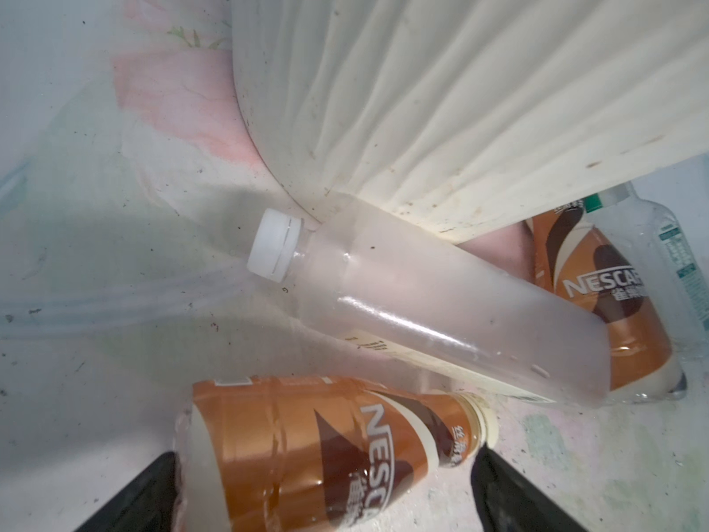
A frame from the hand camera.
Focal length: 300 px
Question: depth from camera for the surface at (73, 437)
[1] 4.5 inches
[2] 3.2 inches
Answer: 1

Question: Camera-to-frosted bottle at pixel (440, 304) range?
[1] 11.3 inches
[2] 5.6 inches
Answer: 2

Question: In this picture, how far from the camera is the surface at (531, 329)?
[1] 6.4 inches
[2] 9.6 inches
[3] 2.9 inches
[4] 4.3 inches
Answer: 1

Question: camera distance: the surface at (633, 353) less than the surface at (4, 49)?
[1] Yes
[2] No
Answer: 2

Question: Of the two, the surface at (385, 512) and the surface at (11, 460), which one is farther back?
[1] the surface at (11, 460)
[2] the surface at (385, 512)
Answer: 2

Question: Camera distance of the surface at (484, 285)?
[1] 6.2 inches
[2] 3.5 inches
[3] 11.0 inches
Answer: 1

